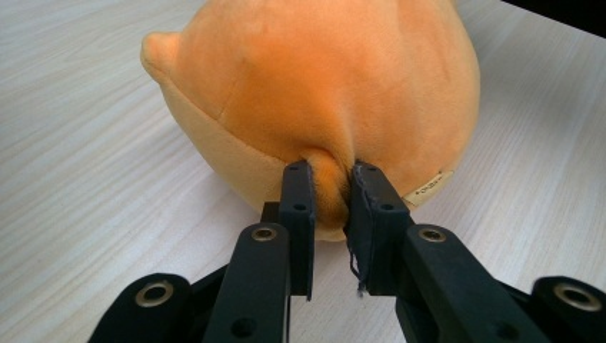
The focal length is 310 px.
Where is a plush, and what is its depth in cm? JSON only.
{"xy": [333, 82], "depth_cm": 9.7}
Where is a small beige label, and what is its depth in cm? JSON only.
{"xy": [419, 196], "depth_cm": 12.3}
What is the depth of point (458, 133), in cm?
11.7
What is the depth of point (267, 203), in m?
0.091
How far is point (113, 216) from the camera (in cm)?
16.4
